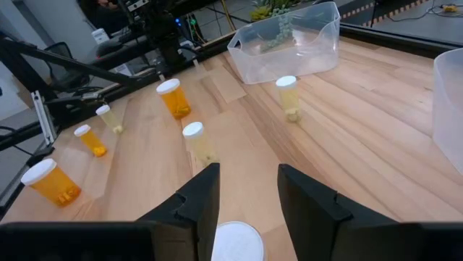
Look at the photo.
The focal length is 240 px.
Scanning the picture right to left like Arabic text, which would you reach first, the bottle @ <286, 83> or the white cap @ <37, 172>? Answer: the bottle
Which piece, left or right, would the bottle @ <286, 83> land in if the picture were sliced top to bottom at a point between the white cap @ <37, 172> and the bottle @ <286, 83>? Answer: right
